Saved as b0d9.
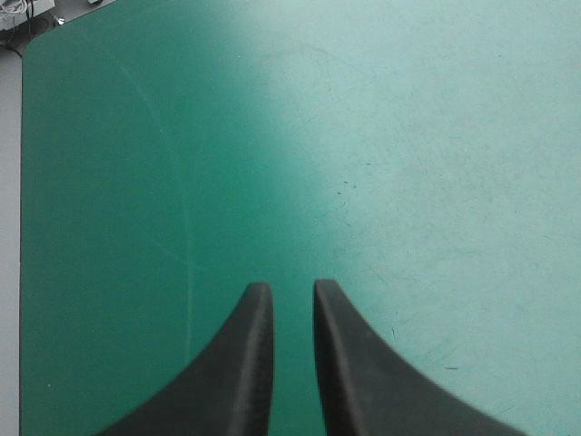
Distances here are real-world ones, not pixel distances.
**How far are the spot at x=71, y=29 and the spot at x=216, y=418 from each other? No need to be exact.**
73 cm

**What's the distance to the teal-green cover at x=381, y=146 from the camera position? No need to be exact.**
46 cm

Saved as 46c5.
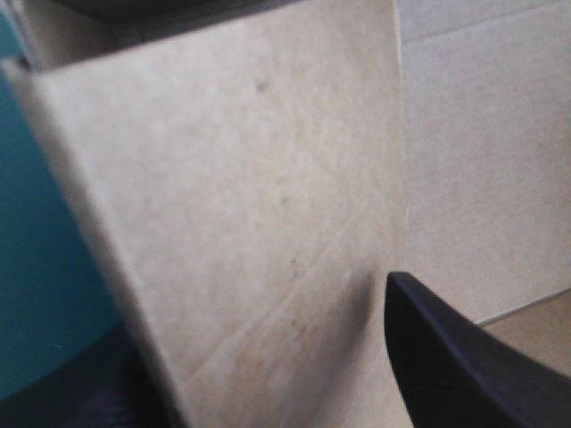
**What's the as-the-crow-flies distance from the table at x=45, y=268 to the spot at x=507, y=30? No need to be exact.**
23 cm

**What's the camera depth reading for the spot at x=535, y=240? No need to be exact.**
23 cm

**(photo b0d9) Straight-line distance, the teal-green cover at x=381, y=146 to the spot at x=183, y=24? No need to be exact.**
33 cm

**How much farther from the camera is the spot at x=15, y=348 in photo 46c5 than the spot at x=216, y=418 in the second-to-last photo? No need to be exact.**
13 cm

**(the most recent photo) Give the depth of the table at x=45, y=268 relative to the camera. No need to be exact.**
19 cm

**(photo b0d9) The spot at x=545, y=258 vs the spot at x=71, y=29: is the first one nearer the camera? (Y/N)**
Y

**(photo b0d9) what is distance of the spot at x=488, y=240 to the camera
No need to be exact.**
39 cm

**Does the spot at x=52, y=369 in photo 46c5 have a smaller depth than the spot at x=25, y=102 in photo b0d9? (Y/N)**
Y

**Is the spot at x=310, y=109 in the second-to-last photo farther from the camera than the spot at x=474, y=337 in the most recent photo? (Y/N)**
Y

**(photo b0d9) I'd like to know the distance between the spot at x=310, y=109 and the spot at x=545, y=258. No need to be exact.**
27 cm

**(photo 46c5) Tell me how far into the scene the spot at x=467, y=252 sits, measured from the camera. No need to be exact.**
22 cm

